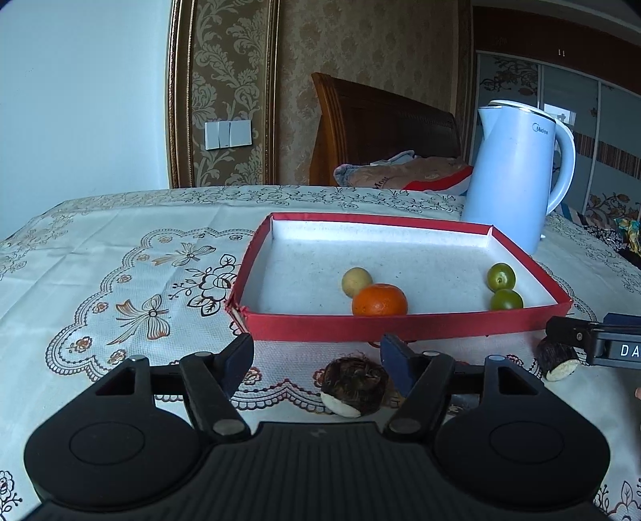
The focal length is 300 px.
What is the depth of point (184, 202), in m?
0.514
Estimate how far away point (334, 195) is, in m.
0.578
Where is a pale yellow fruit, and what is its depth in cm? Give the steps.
Position in the image: (352, 277)
Edges: (342, 289), (367, 271)
Span in the image = sqrt((367 - 342)^2 + (289 - 271)^2) = 31 px
Real span: about 2.8 cm
Distance from the camera = focal length * real span / span in the image = 300 * 2.8 / 31 = 27.1 cm
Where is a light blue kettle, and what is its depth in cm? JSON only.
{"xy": [508, 192], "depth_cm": 37.6}
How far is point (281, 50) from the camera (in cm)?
93.0
